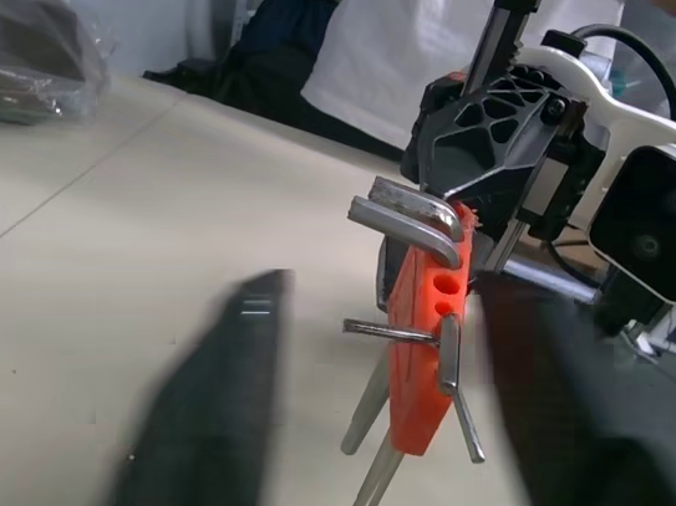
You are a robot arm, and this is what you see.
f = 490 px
1. From the viewpoint of this shot, is the spot at <580, 29> under 10 centimeters away? (Y/N)
N
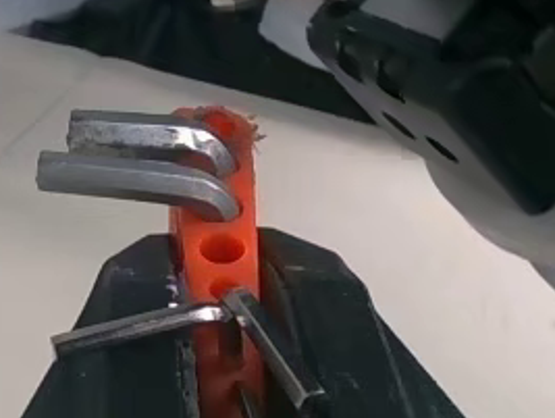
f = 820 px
2. From the viewpoint of this shot, is the spot at <171, 296> under 10 centimeters away? (Y/N)
Y
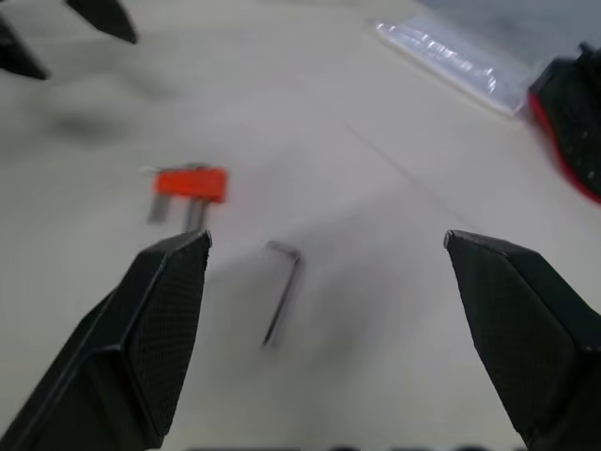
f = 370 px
3. From the viewpoint of this shot, is the spot at <145, 192> under 50 centimeters away? (Y/N)
Y
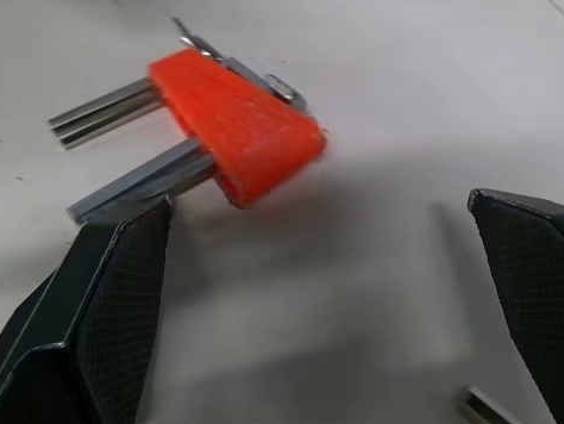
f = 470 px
4. From the viewpoint of this shot, is the spot at <424, 259> under 20 centimeters away? (Y/N)
Y
